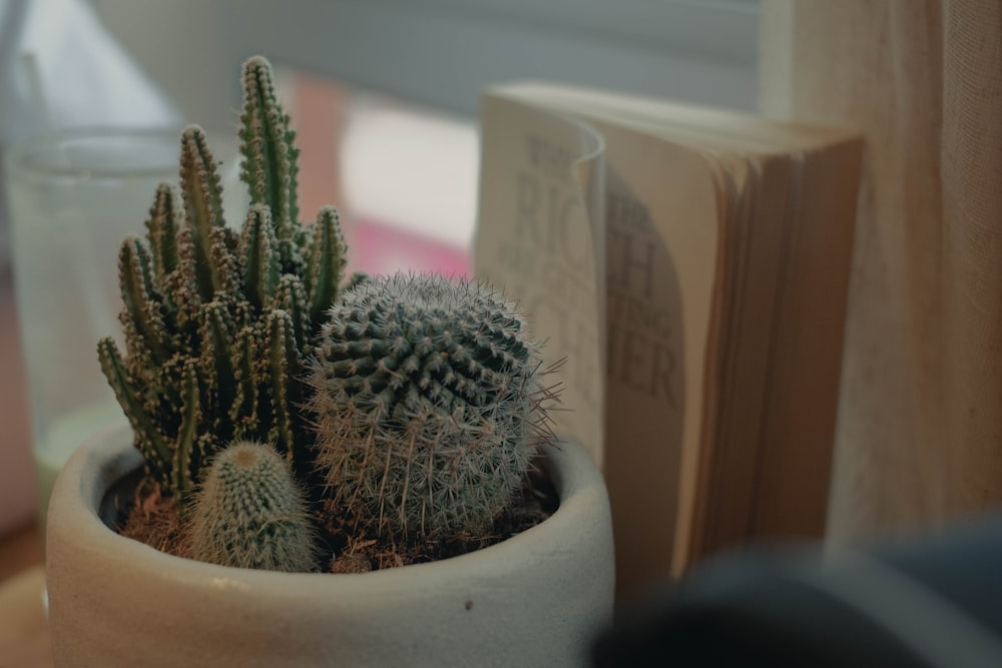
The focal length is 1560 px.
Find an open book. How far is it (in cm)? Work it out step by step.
Position in the image: (679, 304)
Edge pixels: (603, 92), (760, 537)
Size in the image = √((760 - 603)² + (537 - 92)²) = 472 px
Actual size ≈ 16.5 cm
Distance = focal length · actual size / size in the image = 1560 · 16.5 / 472 = 54.5 cm
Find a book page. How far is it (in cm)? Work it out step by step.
Position in the image: (658, 342)
Edge pixels: (646, 582), (662, 141)
Size in the image = √((662 - 646)² + (582 - 141)²) = 441 px
Actual size ≈ 15.6 cm
Distance = focal length · actual size / size in the image = 1560 · 15.6 / 441 = 55.2 cm
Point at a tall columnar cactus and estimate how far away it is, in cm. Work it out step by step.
Position in the image: (224, 303)
Edge pixels: (182, 499), (267, 63)
Size in the image = √((267 - 182)² + (499 - 63)²) = 444 px
Actual size ≈ 13.7 cm
Distance = focal length · actual size / size in the image = 1560 · 13.7 / 444 = 48.1 cm
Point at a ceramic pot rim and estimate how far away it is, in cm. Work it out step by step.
Position in the image: (500, 555)
Edge pixels: (51, 519), (604, 503)
Size in the image = √((604 - 51)² + (519 - 503)²) = 553 px
Actual size ≈ 15.8 cm
Distance = focal length · actual size / size in the image = 1560 · 15.8 / 553 = 44.6 cm
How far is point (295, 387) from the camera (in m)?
0.473
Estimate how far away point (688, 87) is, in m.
0.780
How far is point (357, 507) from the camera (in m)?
0.461
